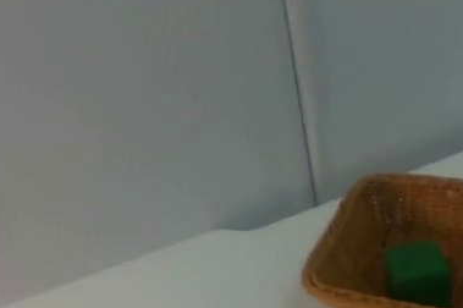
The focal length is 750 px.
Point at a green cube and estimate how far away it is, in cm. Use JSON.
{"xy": [418, 267], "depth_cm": 65.9}
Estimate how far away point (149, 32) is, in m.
0.699
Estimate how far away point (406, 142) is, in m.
0.901
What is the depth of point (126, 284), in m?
0.793
